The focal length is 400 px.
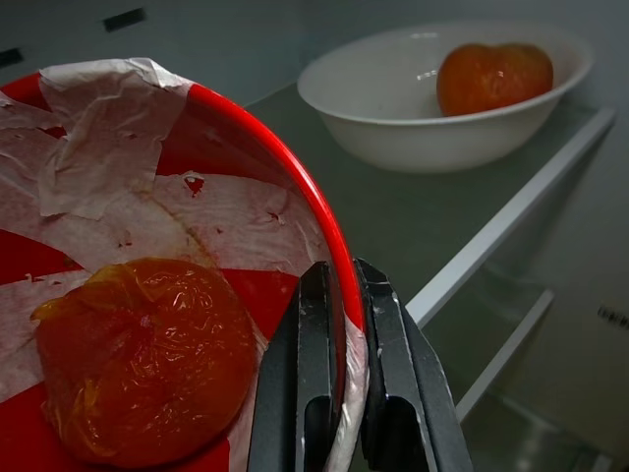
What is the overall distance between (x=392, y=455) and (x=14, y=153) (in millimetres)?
118

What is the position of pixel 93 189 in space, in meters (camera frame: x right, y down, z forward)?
(-0.070, -0.014, 0.125)

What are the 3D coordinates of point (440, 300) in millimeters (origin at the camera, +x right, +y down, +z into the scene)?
(56, 30, 186)

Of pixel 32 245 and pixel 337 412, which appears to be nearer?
pixel 337 412

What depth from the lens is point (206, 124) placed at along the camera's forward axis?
94mm

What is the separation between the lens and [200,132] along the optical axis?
0.100 metres

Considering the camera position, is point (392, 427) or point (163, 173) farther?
point (163, 173)

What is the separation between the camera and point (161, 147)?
0.113 metres

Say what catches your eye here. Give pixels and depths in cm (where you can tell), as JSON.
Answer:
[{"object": "red bowl", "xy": [288, 184]}, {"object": "orange-red fruit", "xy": [142, 359], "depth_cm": 11.4}, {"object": "white bowl", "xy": [408, 143], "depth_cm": 21.7}]

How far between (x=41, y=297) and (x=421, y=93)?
276mm

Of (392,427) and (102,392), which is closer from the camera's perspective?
(392,427)

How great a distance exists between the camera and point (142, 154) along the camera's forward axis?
0.380ft

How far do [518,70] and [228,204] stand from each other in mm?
186

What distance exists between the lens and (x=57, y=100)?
0.305 feet

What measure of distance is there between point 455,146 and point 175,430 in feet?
0.604

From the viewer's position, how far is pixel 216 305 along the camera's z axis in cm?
12.6

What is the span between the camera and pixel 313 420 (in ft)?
0.213

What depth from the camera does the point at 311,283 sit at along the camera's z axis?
8.4cm
